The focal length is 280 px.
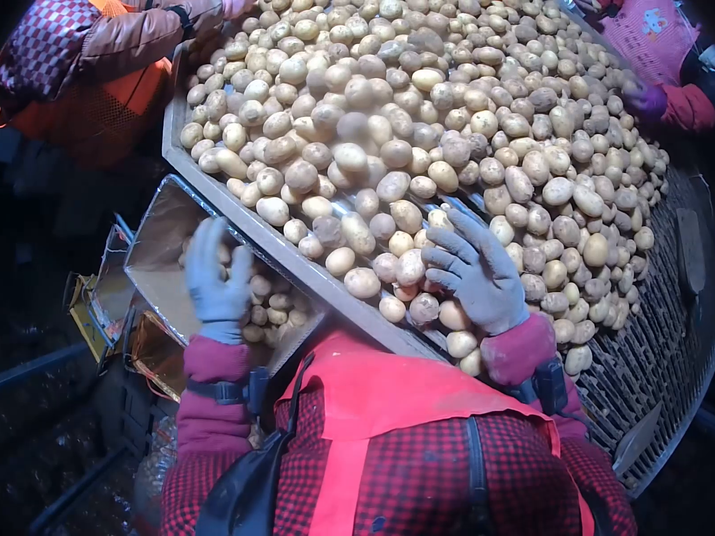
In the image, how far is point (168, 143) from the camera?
1.266 ft

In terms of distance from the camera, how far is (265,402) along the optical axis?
0.441 metres

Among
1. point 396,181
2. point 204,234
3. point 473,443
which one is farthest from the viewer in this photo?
point 396,181

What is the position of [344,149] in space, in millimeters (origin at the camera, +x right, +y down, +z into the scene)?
(-18, -159, 346)

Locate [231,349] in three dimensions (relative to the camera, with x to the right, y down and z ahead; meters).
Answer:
(-0.160, 0.102, 0.312)

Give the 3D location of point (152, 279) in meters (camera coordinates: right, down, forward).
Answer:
(-0.459, 0.024, 0.491)

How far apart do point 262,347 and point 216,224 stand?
1.331ft

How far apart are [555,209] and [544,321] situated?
7.40 inches

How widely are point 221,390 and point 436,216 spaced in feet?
1.245

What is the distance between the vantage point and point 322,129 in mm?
366

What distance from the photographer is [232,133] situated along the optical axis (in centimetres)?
36.8

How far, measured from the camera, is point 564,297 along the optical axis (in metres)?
0.340

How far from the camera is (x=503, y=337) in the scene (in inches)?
11.50

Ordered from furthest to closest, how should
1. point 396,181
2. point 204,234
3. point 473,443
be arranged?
point 396,181
point 204,234
point 473,443

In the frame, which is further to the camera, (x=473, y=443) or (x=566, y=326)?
(x=566, y=326)

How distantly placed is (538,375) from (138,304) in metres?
0.811

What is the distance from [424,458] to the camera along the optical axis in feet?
0.453

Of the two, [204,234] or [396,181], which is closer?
[204,234]

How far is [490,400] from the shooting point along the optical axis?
187mm

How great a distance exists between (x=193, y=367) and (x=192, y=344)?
0.032 metres

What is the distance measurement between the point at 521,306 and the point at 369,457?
0.244 meters

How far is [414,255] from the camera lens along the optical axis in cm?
34.2
